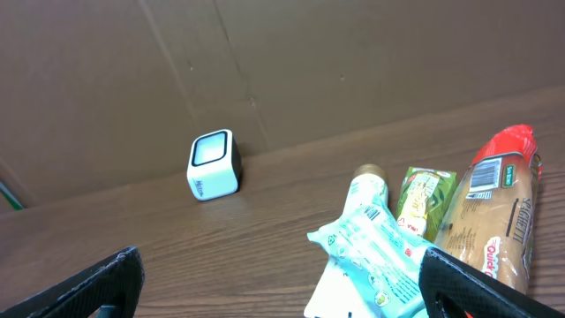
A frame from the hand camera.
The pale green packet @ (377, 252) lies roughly 16.8cm from the fingertips.
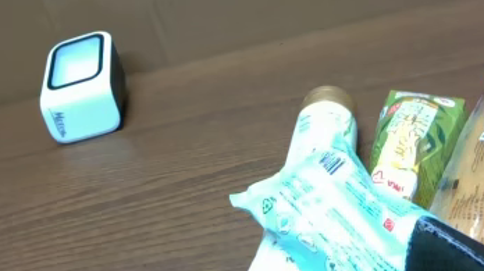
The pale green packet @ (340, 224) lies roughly 16.9cm from the fingertips.
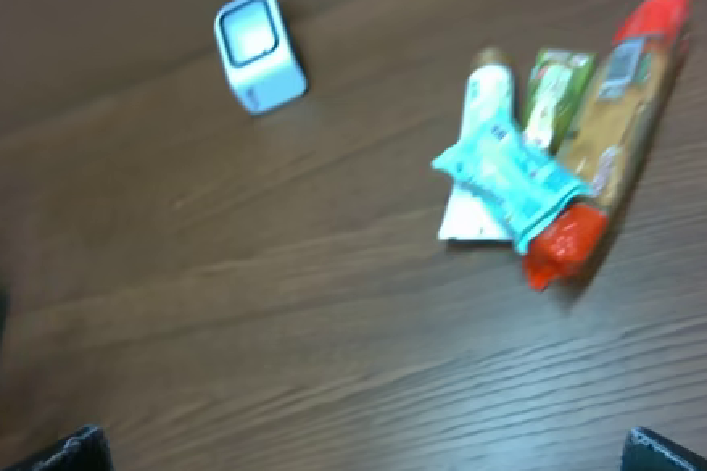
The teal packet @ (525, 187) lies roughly 39.7cm from the fingertips.
